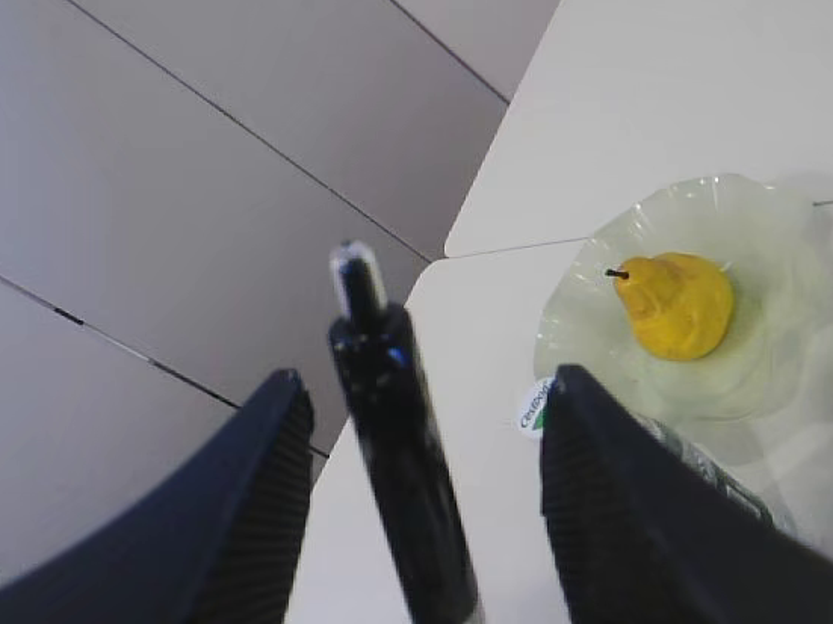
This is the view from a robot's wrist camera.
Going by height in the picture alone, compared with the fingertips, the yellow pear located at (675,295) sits higher.
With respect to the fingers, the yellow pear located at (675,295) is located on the right.
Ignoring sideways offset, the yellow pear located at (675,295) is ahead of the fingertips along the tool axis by 32.2 centimeters.
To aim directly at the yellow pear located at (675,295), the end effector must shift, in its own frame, down.
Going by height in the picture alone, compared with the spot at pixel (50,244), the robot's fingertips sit lower.
